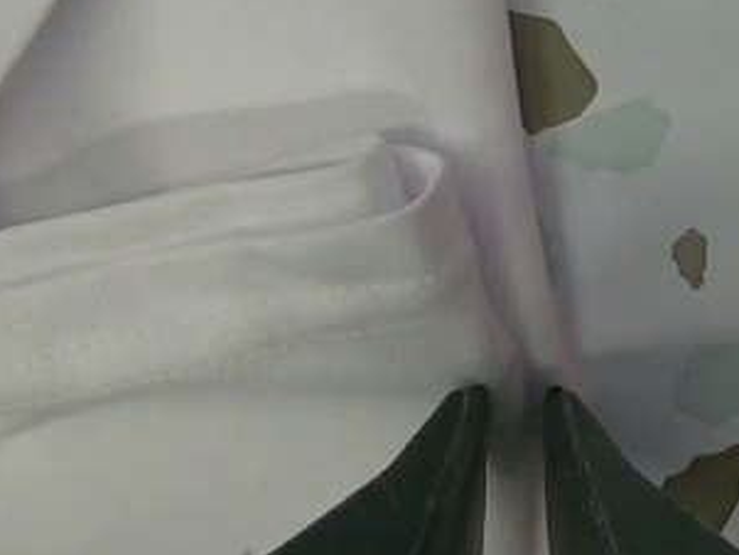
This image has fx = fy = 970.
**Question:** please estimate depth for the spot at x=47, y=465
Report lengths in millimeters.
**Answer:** Approx. 193 millimeters.

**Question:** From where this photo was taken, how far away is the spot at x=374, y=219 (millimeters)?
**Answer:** Approx. 151 millimeters.

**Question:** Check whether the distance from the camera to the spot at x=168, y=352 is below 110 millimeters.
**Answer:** Nope.

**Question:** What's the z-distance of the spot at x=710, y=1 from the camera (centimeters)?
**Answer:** Approx. 12.1 centimeters.

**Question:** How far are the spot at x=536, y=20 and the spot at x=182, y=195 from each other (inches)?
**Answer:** Approx. 2.6 inches.

